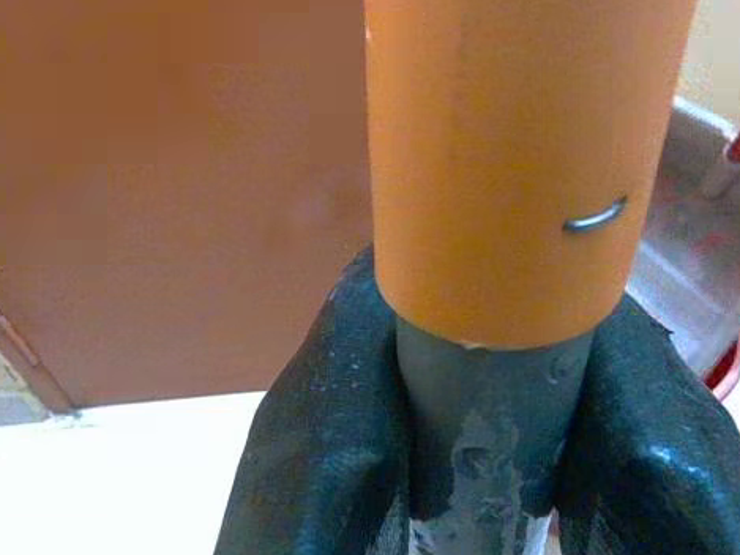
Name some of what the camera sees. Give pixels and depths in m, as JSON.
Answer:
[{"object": "broom", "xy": [491, 98], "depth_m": 0.054}]

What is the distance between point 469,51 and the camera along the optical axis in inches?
2.08

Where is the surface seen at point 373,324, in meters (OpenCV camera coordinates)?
(0.000, 0.005, 0.070)

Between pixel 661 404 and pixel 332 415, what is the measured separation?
0.03 m

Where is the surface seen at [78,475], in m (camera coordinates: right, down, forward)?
(-0.418, 0.284, 0.969)

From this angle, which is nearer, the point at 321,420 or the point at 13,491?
the point at 321,420

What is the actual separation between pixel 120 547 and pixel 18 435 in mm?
294

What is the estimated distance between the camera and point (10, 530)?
0.93 meters

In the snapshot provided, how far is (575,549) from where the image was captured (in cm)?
7.0

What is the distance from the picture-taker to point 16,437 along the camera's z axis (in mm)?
1039

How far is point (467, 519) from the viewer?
0.251 feet

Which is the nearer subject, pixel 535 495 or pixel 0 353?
pixel 535 495

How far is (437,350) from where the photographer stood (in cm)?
6.2

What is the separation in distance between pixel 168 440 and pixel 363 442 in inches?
38.94

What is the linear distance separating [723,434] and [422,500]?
0.114 ft

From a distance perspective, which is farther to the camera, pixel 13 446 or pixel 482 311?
pixel 13 446

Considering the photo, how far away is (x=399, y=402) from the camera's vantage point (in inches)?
2.65

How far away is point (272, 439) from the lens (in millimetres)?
63
